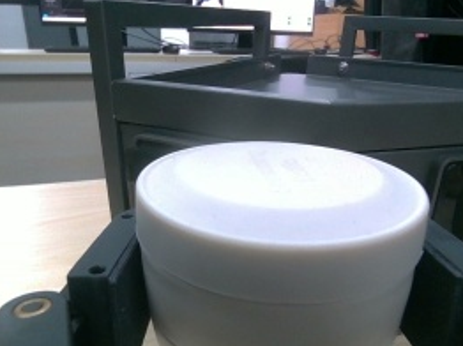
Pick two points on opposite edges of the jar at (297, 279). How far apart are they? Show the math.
Real size ≈ 5.2 cm
Edges: (145, 279), (410, 279)
Size in pixels = 410 − 145 = 265 px
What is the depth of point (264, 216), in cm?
6.7
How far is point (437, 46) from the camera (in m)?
1.37
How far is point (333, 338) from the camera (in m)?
0.07
